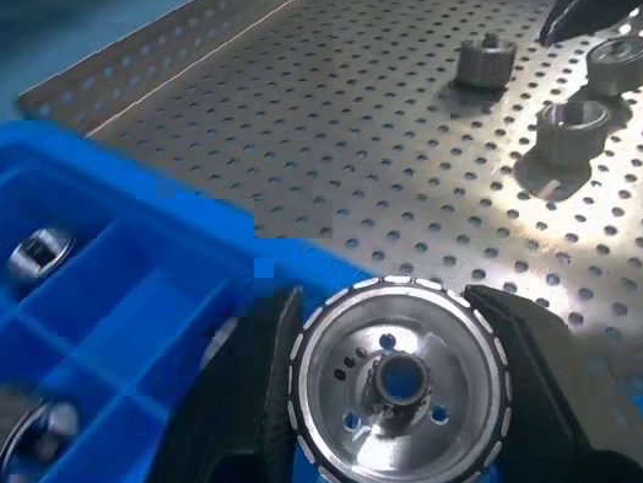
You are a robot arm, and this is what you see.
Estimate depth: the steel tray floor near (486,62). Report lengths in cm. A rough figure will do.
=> 30 centimeters
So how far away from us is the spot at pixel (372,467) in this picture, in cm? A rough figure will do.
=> 8 centimeters
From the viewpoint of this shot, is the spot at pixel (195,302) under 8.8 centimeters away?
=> No
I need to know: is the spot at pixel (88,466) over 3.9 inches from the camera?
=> Yes
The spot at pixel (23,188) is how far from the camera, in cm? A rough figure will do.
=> 21 centimeters
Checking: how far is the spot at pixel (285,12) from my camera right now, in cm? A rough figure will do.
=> 41 centimeters
